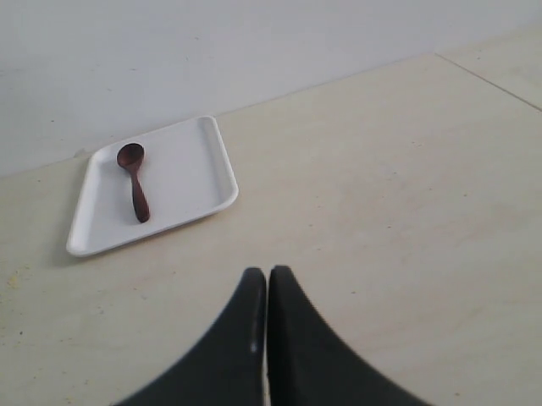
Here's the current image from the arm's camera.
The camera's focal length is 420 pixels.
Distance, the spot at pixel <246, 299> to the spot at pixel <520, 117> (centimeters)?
49.3 cm
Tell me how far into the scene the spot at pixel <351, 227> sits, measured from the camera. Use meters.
0.397 m
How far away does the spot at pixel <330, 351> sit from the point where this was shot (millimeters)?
76 mm
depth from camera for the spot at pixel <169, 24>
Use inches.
23.0 in
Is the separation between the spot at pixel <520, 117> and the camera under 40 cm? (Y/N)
N
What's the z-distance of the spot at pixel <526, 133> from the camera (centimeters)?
45.4 cm
